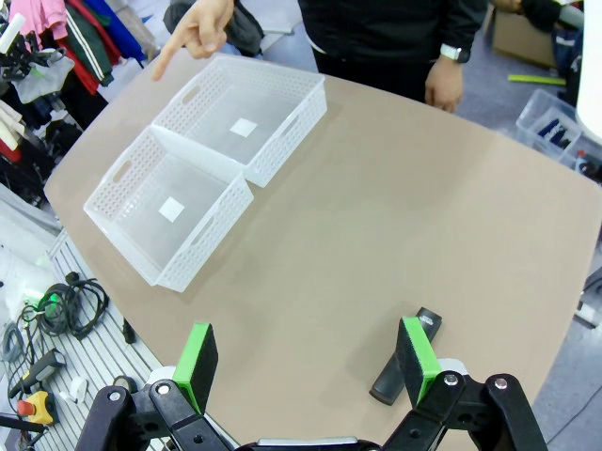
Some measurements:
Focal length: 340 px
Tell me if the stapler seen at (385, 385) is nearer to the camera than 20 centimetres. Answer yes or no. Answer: no
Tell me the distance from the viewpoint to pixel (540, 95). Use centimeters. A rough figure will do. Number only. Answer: 136
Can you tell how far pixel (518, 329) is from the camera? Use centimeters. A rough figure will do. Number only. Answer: 35
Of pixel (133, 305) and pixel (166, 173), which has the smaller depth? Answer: pixel (133, 305)
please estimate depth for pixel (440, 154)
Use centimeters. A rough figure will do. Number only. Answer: 49
